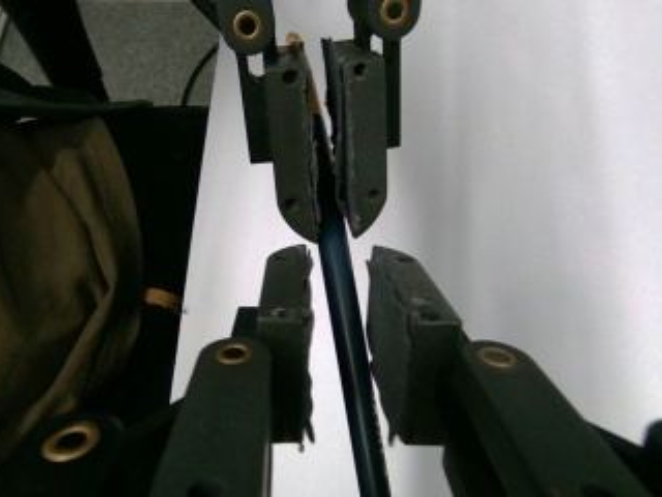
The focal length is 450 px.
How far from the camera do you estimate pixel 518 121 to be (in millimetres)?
262

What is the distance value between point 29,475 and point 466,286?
0.690 feet

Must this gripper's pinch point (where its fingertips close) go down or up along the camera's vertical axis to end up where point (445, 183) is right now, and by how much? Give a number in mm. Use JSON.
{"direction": "up", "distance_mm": 42}

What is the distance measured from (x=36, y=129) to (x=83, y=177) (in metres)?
0.074

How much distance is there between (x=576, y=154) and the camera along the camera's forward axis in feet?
0.837

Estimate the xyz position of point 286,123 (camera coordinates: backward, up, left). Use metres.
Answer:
(-0.091, 0.025, 0.009)

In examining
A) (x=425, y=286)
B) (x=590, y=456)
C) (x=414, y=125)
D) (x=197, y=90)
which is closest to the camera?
(x=590, y=456)

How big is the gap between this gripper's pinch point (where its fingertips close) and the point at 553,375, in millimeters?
158

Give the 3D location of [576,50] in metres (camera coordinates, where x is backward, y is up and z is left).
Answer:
(-0.276, 0.116, -0.143)

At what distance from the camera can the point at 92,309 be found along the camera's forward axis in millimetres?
307

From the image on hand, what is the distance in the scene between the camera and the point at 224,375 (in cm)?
6.8

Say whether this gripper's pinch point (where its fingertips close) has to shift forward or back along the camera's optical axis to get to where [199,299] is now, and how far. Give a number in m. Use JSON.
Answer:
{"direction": "forward", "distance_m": 0.118}

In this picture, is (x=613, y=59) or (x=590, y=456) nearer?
(x=590, y=456)

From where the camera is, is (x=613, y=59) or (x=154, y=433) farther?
(x=613, y=59)

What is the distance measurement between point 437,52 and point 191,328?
21.5 centimetres

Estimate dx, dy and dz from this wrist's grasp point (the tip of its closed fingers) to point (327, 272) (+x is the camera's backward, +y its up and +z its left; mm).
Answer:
(3, 1, 0)

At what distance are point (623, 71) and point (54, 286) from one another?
379 millimetres

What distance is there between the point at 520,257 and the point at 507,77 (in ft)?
0.360

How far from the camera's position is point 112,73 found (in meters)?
1.017

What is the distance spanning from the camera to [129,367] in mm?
317

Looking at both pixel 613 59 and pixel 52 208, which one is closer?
pixel 613 59

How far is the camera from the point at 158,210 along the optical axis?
36.8cm

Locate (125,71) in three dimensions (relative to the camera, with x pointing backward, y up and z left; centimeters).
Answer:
(-101.9, 41.8, 48.6)

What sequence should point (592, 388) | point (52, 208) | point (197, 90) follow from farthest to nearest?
1. point (197, 90)
2. point (52, 208)
3. point (592, 388)

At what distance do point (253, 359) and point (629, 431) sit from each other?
21.2cm

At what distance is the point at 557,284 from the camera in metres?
0.233

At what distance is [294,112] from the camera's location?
90 millimetres
